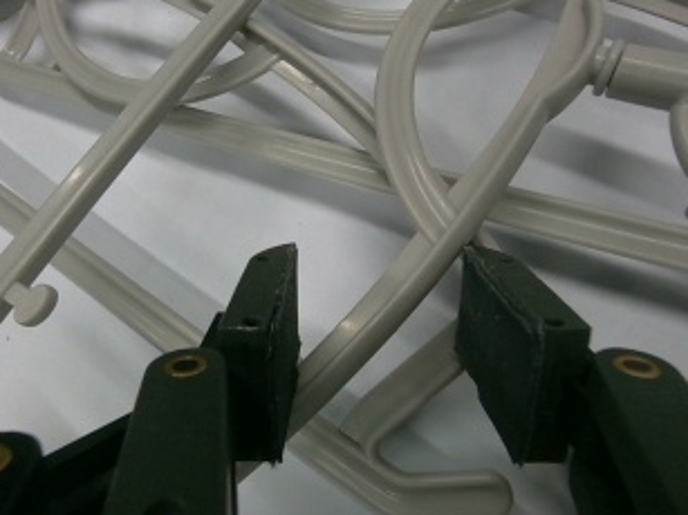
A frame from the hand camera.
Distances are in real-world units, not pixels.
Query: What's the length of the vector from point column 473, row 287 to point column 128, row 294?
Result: Looks like 11.7 centimeters.
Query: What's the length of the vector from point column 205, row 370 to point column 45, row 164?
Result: Looks like 16.8 centimeters.
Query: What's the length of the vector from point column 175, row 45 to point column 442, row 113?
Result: Looks like 11.7 centimeters.
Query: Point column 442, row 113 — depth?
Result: About 15.8 centimeters from the camera.
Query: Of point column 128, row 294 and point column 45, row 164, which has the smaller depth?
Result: That would be point column 128, row 294.
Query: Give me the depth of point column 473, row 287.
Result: It's roughly 8.9 centimeters from the lens.
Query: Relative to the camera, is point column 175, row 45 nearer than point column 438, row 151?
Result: no
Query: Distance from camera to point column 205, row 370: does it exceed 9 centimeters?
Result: no
